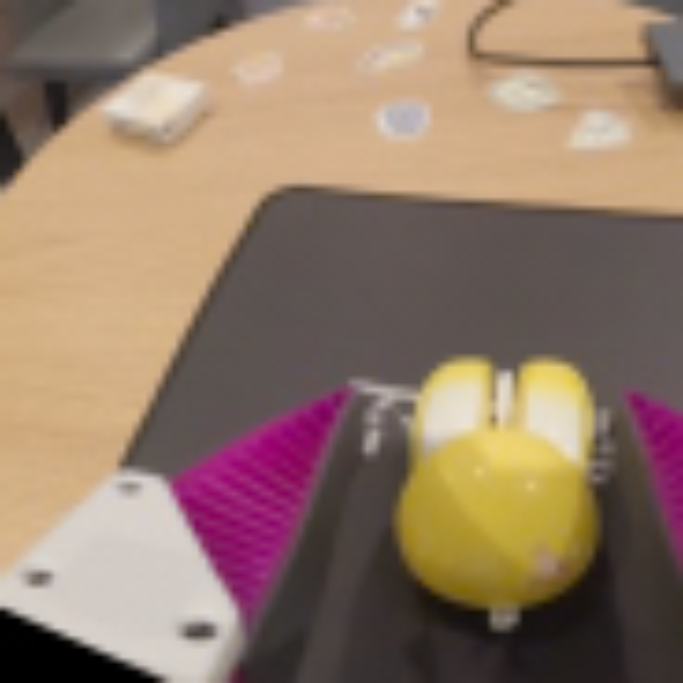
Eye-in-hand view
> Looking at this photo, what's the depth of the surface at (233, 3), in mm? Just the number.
1649
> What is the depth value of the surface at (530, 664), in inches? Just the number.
7.2
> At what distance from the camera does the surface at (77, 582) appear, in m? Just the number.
0.088
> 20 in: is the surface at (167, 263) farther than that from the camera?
no
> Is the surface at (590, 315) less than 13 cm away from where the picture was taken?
no
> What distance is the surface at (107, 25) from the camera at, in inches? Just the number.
54.8
